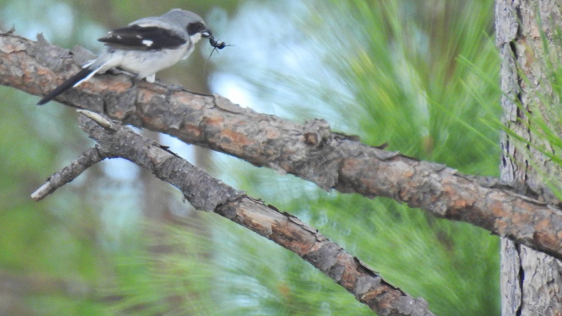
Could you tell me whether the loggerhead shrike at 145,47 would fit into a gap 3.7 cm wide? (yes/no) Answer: no
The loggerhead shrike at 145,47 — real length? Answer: 20.5 cm
